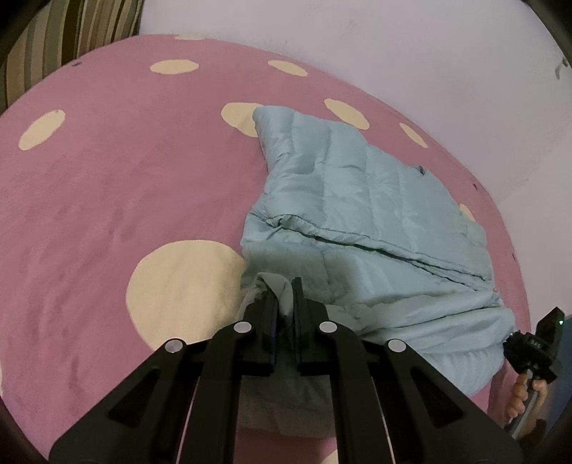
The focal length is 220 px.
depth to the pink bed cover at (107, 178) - 0.163 m
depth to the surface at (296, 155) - 0.207 m
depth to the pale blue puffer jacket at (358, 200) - 0.214 m
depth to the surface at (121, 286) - 0.125 m
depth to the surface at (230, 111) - 0.282 m
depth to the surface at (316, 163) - 0.223 m
